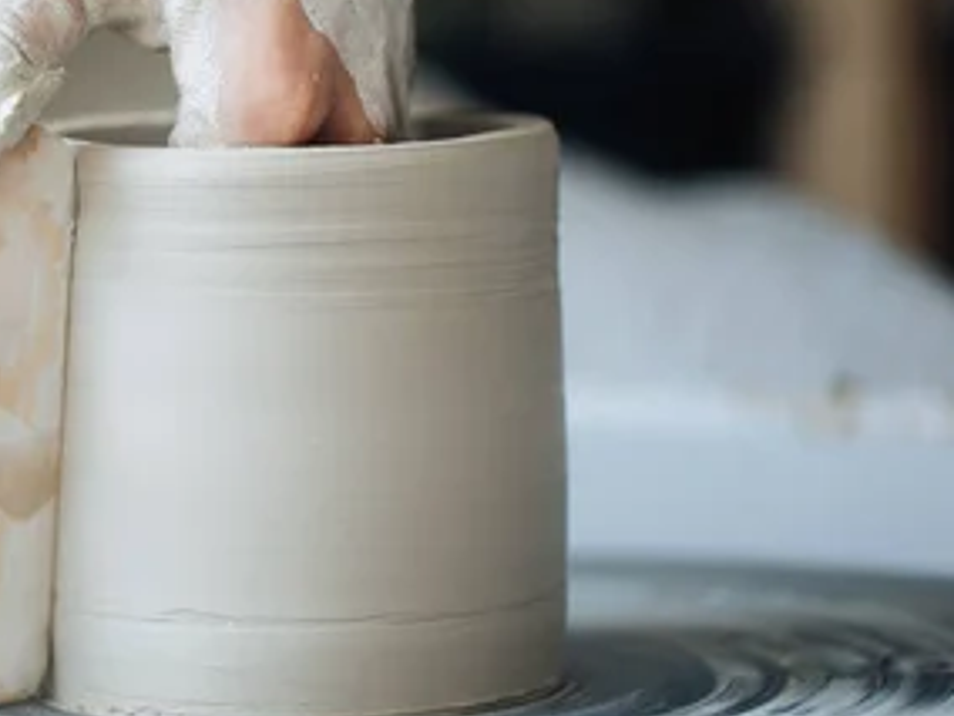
Question: Whats the length of the clay pot rim at (435, 142)
Round it. Say it as you would aloud.
Answer: five inches

Question: Along the viewing direction, how far away is the clay pot rim at (435, 142)? Round it. Say it as you would aloud.
Answer: forty inches

Question: Straight-line distance, the clay pot rim at (435, 142) to the clay cylinder at (314, 431)? Round it. Say it as you would aloud.
Answer: three inches

